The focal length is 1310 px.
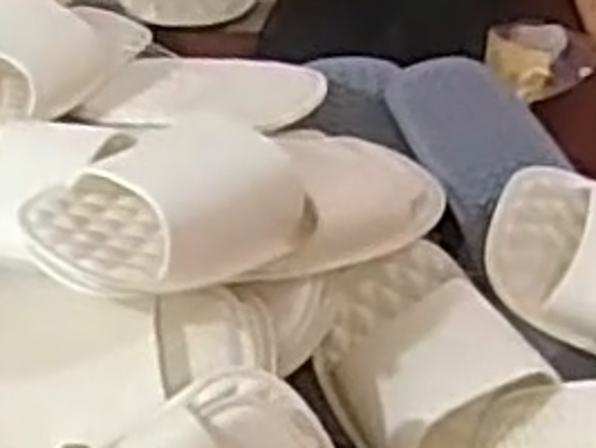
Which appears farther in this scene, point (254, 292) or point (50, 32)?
point (50, 32)

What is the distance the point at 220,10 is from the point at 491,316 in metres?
0.375

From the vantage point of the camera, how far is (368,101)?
77.2 cm

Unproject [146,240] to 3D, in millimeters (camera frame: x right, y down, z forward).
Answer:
(-70, 8, 602)

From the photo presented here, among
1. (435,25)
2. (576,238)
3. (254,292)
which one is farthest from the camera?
(435,25)

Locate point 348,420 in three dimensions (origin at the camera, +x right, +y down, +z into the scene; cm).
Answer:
(2.5, 10.0, 67.4)

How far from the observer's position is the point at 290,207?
61.5 centimetres

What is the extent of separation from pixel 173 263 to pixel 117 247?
28 millimetres

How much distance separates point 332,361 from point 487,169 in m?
0.148

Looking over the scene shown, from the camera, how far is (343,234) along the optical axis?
2.143 feet

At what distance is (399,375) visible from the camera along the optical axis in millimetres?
655

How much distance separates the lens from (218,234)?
595mm

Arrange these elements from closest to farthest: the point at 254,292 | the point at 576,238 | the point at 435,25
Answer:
the point at 254,292, the point at 576,238, the point at 435,25

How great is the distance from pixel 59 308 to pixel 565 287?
27.1 centimetres

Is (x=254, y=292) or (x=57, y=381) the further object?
(x=254, y=292)

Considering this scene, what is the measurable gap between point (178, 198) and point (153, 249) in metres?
0.027

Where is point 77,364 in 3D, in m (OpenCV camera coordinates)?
(-0.101, 0.064, 0.594)

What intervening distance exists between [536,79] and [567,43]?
0.115 ft

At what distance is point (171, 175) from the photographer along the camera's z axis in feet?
1.963

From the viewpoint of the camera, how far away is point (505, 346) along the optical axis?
2.192 feet

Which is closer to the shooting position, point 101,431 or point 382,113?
point 101,431

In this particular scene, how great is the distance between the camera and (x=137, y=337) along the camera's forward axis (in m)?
0.605

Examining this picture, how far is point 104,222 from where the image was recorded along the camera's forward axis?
609mm
